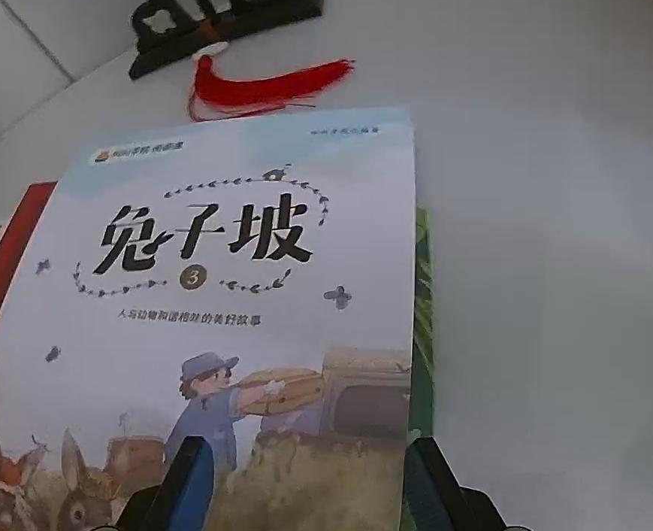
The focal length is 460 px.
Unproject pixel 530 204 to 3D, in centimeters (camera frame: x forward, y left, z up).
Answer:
(16.1, -7.6, 2.4)

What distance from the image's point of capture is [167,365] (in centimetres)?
14.0

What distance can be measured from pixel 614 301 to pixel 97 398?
175 mm

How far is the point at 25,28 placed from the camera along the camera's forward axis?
330mm

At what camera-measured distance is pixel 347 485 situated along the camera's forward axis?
0.376 feet

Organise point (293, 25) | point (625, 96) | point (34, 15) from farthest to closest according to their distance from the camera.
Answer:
point (34, 15) → point (293, 25) → point (625, 96)

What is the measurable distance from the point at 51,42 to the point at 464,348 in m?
0.442

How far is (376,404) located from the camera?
12.6 cm

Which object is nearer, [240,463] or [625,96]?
[240,463]

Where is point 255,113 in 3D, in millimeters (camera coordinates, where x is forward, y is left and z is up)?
(241, 38, 83)

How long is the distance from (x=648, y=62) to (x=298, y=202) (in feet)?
0.657

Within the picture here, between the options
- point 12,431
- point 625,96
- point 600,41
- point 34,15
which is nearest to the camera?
point 12,431

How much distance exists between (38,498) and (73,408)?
3.4 cm

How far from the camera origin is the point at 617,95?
0.580 ft

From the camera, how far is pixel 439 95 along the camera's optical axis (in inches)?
8.13

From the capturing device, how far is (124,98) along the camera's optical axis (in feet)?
1.035

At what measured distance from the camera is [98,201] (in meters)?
0.185

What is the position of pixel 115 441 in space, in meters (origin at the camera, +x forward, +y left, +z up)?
(0.127, 0.067, -0.054)

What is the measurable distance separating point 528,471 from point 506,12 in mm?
246

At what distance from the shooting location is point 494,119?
188mm

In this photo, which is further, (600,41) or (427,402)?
(600,41)

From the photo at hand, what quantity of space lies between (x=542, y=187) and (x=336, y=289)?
9.0cm

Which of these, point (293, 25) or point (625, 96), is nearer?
point (625, 96)
